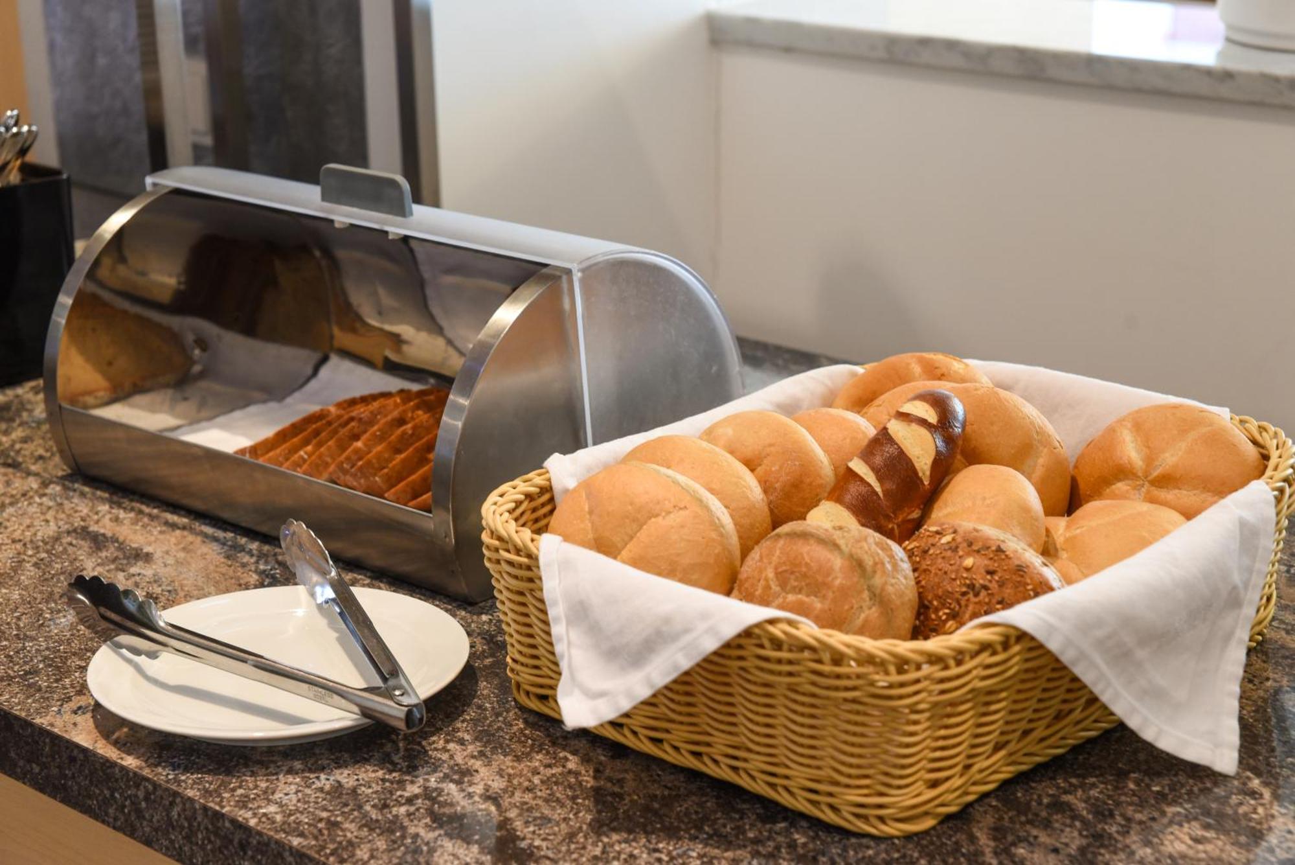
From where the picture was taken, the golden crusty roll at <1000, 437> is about 115 centimetres away.
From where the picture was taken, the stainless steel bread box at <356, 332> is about 148 centimetres away.
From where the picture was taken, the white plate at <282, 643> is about 116 centimetres away.
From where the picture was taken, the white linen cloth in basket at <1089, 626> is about 99 centimetres away.
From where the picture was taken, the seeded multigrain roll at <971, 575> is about 102 centimetres away.
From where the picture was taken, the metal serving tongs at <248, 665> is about 108 centimetres away.
